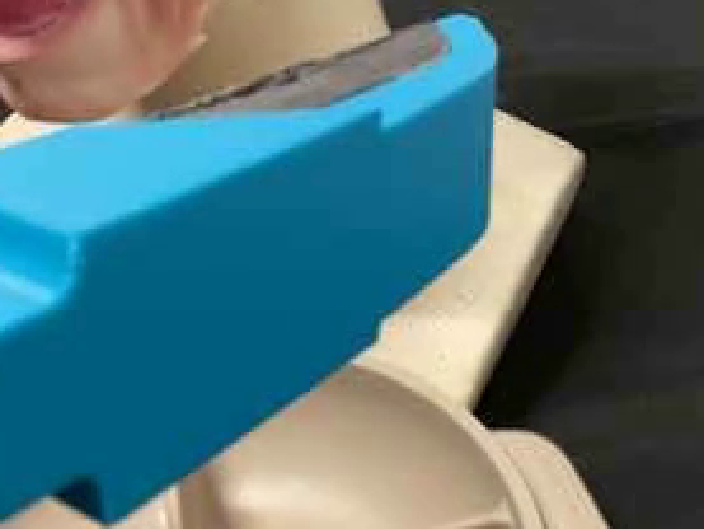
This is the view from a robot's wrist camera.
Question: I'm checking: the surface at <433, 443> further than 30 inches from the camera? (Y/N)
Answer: N

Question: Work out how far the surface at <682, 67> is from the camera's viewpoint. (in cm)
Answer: Roughly 54.8 centimeters

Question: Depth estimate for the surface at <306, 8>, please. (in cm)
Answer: Roughly 32.8 centimeters

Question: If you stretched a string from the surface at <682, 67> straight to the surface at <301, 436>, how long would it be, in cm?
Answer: Roughly 32.1 centimeters

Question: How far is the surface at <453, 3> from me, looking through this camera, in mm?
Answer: Roughly 632 millimeters

